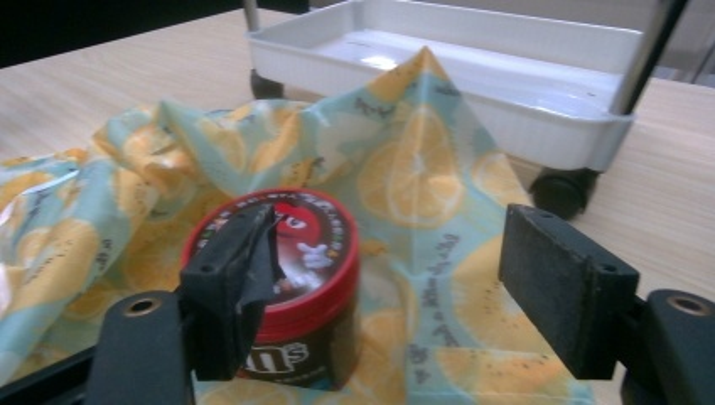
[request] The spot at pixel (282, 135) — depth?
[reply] Close to 22.0 centimeters.
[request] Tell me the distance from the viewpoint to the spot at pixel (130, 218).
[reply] It's 17.8 centimeters away.
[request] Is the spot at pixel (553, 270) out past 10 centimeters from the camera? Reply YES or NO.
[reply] NO.
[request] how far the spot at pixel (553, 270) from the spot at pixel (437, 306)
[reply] It's about 7.1 centimeters.
